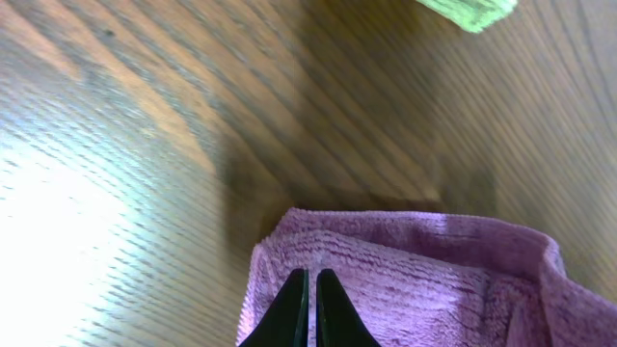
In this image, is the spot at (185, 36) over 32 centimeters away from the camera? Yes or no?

no

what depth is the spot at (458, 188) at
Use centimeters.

18.9 centimeters

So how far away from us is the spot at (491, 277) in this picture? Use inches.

7.1 inches

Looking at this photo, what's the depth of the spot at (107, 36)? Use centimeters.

11.8 centimeters

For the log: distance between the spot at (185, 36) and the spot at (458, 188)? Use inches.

6.6 inches

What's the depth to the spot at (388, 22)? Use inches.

6.2 inches

